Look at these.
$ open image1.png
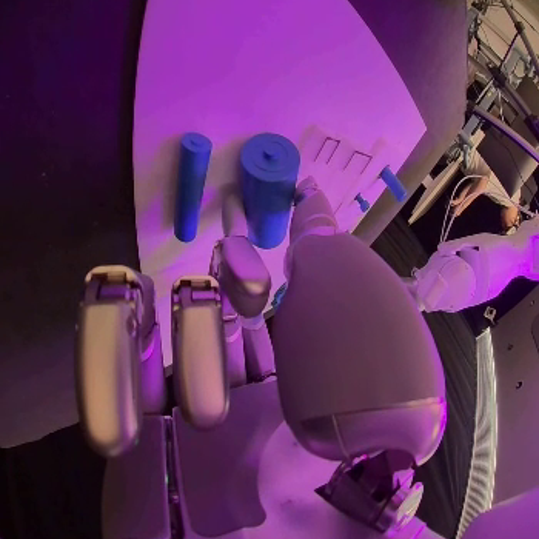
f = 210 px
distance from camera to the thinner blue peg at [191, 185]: 3.6 in
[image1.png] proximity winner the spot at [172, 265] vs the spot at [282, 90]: The spot at [282, 90]
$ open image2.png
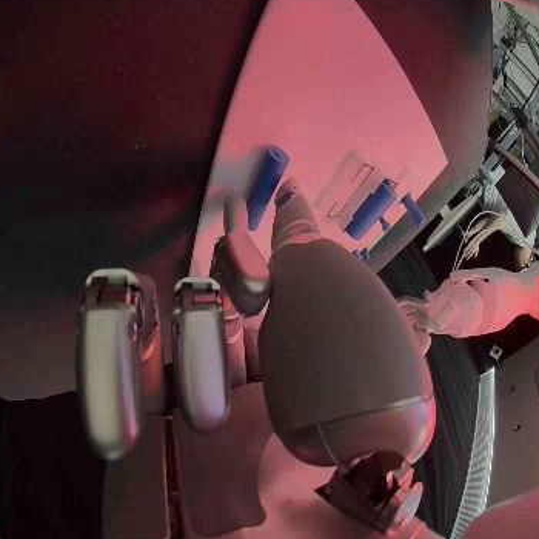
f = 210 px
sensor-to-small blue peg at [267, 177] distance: 4.4 in
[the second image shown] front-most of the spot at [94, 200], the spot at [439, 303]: The spot at [94, 200]
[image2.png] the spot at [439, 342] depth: 57.8 in
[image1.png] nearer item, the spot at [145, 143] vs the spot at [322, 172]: The spot at [145, 143]
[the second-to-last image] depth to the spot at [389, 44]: 4.1 in
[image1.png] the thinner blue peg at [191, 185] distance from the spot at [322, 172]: 4.2 in
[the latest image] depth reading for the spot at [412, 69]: 4.2 in
